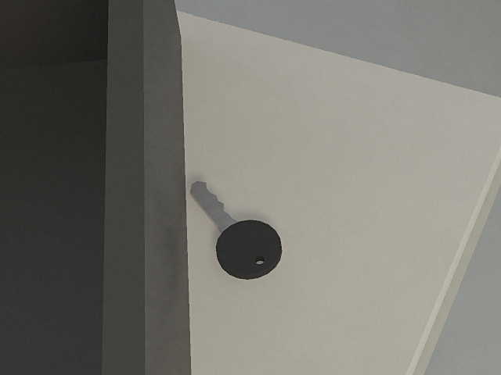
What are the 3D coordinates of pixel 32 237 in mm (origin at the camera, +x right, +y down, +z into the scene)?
(-91, 21, 526)

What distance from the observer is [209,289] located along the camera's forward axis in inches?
19.95

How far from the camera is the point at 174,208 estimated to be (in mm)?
481

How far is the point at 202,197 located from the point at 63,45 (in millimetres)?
105

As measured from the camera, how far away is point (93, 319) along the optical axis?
499 mm

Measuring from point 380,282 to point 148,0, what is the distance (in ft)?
0.479

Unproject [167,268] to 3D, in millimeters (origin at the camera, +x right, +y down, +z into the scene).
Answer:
(-29, 28, 435)

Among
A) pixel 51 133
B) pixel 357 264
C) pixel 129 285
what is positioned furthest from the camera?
pixel 51 133

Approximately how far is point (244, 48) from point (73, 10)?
0.269ft

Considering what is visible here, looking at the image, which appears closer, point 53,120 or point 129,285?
point 129,285

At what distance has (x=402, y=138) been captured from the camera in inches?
21.44

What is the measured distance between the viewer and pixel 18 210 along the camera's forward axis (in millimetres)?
535

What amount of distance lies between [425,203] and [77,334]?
0.153 m

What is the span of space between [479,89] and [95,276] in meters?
1.220

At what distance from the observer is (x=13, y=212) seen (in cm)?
53.4

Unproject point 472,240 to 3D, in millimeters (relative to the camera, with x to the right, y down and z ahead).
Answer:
(93, 22, 526)

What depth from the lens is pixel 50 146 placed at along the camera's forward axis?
0.555 metres

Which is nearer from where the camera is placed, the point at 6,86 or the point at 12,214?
the point at 12,214

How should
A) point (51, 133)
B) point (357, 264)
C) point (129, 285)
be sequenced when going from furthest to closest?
1. point (51, 133)
2. point (357, 264)
3. point (129, 285)

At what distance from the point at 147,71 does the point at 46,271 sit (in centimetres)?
12.3

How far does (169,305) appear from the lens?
429mm

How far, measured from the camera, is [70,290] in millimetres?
508
